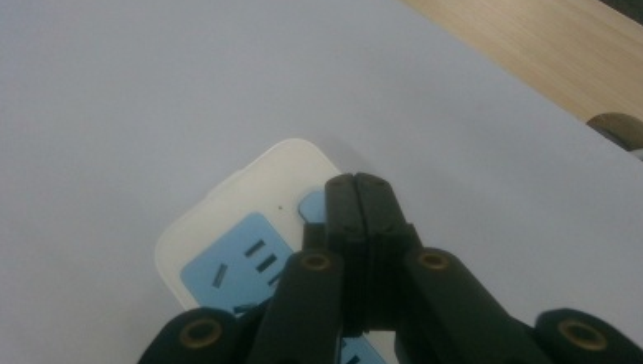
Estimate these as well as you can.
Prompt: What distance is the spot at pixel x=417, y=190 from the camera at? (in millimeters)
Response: 164

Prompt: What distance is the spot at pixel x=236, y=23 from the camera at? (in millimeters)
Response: 182

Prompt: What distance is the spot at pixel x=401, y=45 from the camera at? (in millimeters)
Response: 183

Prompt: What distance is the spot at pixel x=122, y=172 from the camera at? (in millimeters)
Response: 160

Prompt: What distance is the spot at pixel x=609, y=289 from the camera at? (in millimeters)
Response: 156

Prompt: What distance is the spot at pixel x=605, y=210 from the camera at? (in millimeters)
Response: 165

